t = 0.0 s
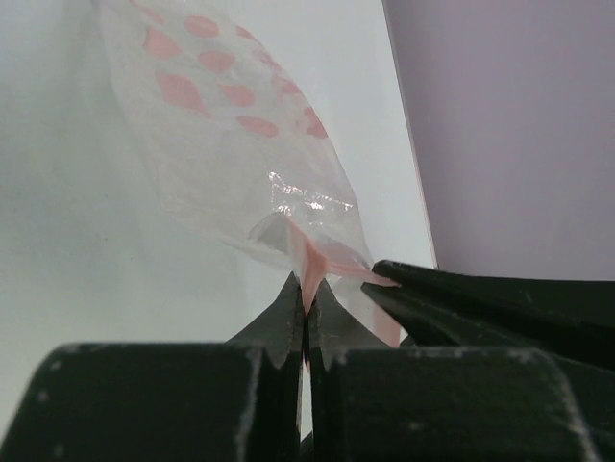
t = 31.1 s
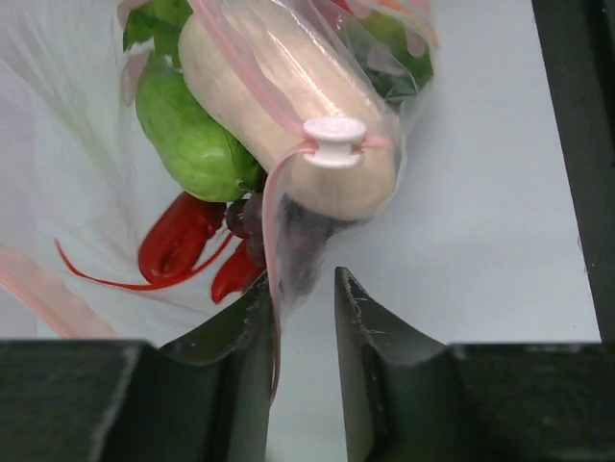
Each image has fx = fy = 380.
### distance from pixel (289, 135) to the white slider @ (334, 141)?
The distance is about 2.2 cm.

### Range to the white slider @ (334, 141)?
12.4 cm.

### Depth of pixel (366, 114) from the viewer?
The depth is 13.4 cm.

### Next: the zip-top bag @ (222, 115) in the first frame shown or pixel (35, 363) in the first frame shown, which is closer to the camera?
Pretty sure it's pixel (35, 363) in the first frame shown.

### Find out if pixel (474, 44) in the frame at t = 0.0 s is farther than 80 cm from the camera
no

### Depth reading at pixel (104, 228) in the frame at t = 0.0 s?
Looks like 28.6 cm.

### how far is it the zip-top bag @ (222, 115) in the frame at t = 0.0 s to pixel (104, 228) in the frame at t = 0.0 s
~14.9 cm

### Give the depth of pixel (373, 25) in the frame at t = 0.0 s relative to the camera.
That's 53.5 cm.

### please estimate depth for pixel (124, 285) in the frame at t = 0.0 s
Around 29.6 cm.

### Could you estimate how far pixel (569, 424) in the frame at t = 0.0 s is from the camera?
About 3.1 cm from the camera.

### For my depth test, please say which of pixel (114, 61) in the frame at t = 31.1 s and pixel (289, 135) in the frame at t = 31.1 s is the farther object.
Pixel (114, 61) in the frame at t = 31.1 s is more distant.

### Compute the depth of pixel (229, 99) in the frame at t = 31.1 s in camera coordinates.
It's roughly 15.1 cm from the lens.

